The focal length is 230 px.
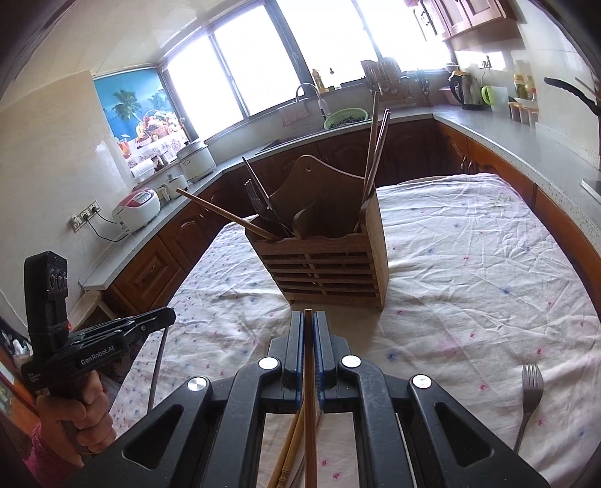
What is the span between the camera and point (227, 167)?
4.952 ft

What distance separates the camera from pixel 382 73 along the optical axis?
1.145 metres

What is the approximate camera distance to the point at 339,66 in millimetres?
1401

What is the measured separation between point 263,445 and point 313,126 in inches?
75.82

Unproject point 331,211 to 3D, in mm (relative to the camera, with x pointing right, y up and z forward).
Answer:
(31, 55, 269)

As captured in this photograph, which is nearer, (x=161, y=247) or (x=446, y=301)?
(x=446, y=301)

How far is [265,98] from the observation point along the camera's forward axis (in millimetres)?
1751

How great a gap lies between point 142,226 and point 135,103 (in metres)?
1.389

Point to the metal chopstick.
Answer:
(158, 360)

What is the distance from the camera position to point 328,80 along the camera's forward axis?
1.412 meters

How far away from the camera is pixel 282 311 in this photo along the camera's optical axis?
1.087 feet

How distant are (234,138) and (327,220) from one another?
81.80 inches

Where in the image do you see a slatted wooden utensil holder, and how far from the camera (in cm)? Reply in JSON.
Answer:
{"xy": [331, 270], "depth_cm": 25.9}

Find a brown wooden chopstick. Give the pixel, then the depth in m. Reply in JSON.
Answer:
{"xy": [310, 413], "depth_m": 0.097}

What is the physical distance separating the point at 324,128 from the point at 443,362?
1631mm

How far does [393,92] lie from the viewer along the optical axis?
3.938 ft

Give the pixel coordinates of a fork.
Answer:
(532, 390)

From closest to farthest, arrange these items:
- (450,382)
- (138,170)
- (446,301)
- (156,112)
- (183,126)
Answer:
(450,382) → (446,301) → (138,170) → (156,112) → (183,126)

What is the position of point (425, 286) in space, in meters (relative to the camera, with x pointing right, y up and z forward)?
(0.156, -0.038, 0.273)

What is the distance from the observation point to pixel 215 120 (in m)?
1.955
